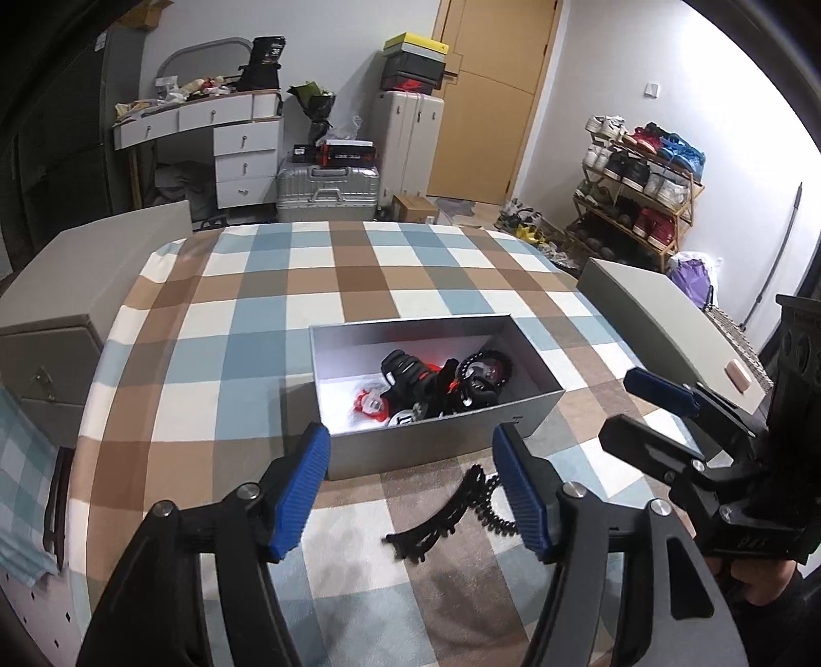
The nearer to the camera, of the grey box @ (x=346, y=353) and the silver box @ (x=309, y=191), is the grey box.
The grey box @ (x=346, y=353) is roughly 11.2 centimeters across.
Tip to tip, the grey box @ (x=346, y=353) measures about 19.3 centimeters.
